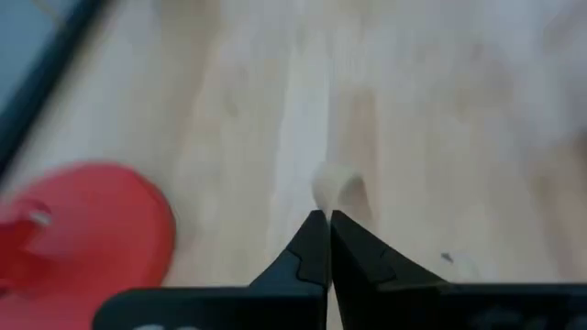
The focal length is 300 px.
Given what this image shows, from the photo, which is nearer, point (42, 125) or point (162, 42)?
point (42, 125)

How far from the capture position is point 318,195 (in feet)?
0.784

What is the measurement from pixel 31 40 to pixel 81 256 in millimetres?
257

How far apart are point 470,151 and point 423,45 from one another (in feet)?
0.422

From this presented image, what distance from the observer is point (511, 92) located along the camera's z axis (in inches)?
11.16

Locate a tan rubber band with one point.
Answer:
(332, 186)

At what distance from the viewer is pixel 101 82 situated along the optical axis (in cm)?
30.6

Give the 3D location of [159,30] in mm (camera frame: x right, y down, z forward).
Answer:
(-156, -156, 335)

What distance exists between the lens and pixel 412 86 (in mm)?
290

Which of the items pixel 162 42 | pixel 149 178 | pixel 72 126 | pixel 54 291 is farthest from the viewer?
pixel 162 42

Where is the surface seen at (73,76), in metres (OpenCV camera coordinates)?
(-0.235, -0.097, 0.310)

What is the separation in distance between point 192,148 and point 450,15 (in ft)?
1.031

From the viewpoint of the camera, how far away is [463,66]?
0.298 metres

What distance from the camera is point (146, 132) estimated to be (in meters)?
0.279

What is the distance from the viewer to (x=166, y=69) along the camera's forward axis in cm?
31.1

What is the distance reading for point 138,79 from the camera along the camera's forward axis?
1.005 ft

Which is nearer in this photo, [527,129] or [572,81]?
[527,129]

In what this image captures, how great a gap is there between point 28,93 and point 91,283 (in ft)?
0.742
